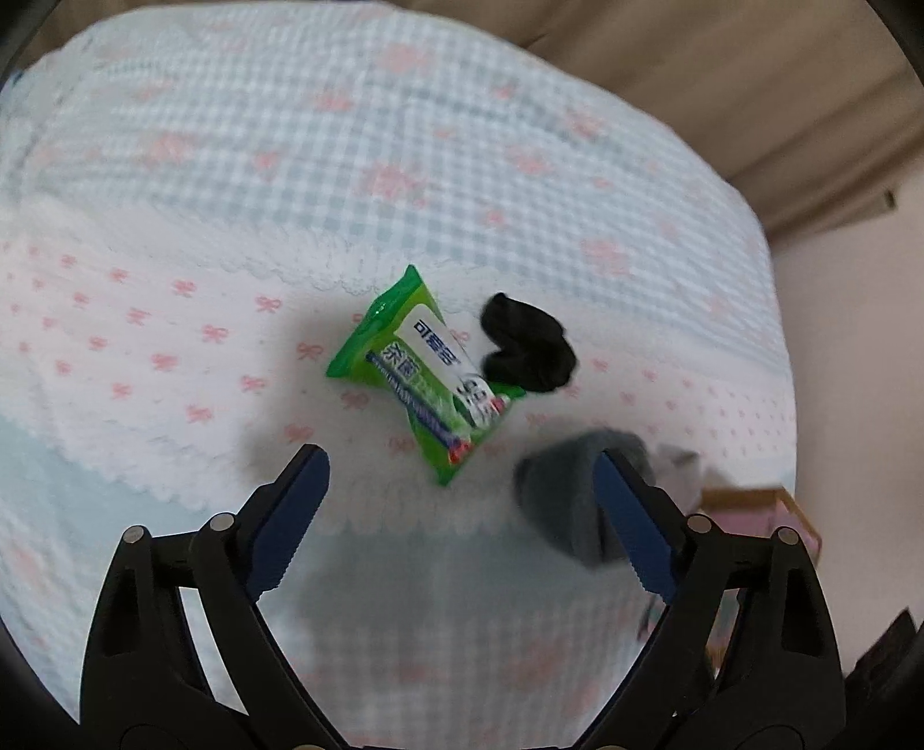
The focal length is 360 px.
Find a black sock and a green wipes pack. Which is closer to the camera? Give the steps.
Black sock: pixel (529, 350), depth ≈ 23.1 cm
Green wipes pack: pixel (427, 375), depth ≈ 18.2 cm
Compare the depths: 18.2 < 23.1
Closer to the camera: green wipes pack
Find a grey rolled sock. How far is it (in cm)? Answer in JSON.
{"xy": [562, 497], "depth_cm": 18.5}
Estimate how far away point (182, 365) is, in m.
0.161
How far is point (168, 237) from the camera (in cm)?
16.8
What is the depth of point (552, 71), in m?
0.304
